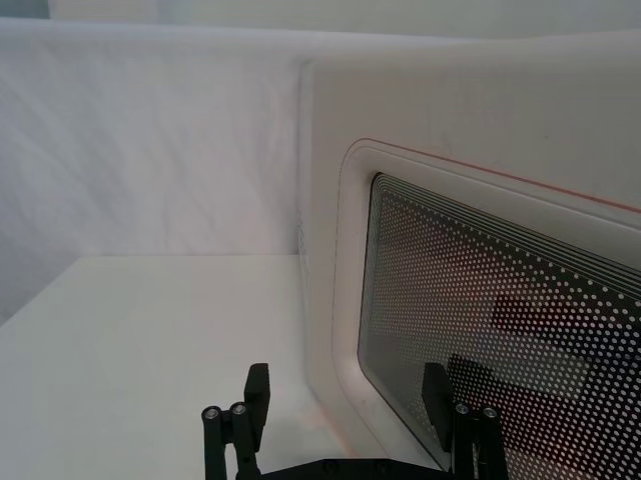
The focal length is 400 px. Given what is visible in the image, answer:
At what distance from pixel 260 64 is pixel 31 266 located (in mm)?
408

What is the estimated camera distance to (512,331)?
146mm

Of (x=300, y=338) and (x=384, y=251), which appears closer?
(x=384, y=251)

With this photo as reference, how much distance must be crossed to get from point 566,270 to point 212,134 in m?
0.452

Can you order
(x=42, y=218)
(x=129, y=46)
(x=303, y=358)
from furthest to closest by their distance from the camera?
(x=42, y=218) > (x=129, y=46) > (x=303, y=358)

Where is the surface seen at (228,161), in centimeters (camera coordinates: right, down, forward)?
(-12.3, -10.1, 51.1)

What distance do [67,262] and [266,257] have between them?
26.9 centimetres

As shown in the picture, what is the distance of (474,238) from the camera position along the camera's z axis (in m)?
0.156

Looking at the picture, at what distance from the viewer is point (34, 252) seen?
1.720 ft

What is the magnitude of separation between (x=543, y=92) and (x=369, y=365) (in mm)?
182

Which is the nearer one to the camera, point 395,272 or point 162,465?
point 395,272

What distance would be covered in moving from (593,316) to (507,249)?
0.035 m

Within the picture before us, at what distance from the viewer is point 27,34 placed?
0.435 metres

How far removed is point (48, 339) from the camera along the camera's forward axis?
1.186ft

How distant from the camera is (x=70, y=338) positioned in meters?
0.364

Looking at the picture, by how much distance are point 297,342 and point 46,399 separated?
0.200 meters

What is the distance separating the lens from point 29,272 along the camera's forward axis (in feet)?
1.753

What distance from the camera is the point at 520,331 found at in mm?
143

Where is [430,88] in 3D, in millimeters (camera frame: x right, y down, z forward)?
(40, -57, 149)

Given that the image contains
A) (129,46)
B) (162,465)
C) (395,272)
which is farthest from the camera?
(129,46)

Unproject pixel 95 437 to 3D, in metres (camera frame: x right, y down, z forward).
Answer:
(-0.154, 0.134, 0.265)

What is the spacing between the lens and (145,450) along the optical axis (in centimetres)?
25.8
